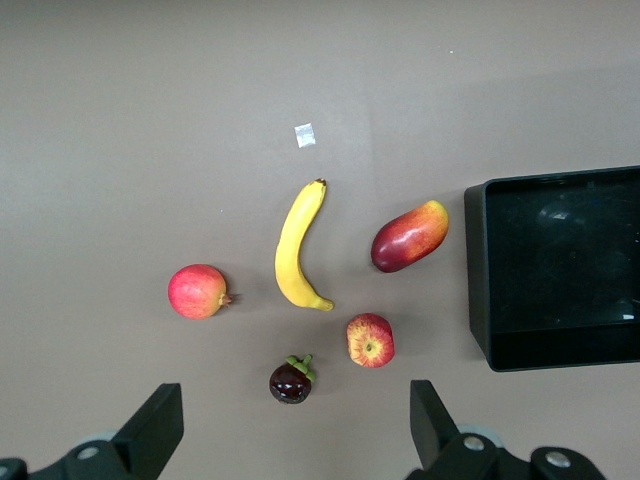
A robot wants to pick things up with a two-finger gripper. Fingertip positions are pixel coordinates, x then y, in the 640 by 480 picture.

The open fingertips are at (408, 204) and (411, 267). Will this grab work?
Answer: Yes

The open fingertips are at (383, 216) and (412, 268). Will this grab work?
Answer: Yes

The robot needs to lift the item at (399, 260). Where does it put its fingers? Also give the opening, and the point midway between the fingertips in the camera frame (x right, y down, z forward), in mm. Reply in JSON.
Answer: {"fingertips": [[393, 210], [422, 262]], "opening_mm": 83, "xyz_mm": [117, -10, 534]}

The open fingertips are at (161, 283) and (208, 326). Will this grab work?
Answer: No

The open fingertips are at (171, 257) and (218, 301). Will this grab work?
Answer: No

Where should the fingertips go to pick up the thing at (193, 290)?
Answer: [[179, 265], [218, 315]]

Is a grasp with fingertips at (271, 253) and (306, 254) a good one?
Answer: Yes

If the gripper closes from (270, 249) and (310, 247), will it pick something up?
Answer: Yes

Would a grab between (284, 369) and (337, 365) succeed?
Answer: No

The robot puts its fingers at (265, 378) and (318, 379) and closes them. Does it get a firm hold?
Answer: Yes

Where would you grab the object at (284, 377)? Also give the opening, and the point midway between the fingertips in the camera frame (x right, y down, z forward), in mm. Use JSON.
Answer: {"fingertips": [[265, 372], [318, 385]], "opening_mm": 82, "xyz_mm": [-46, 199, 574]}

